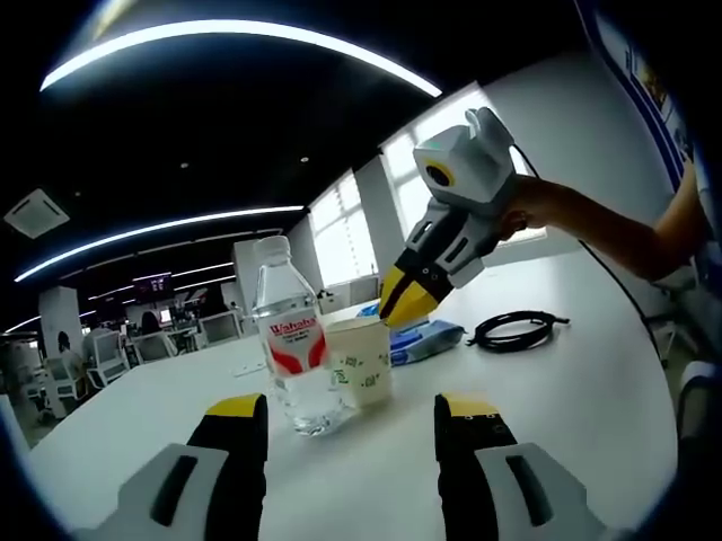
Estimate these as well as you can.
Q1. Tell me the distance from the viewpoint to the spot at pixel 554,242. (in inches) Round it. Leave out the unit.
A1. 70

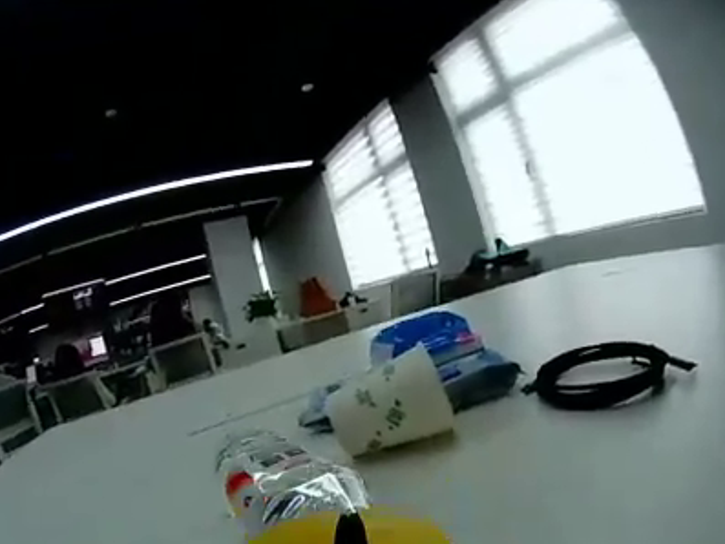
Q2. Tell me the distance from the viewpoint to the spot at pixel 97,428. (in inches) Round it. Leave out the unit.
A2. 24

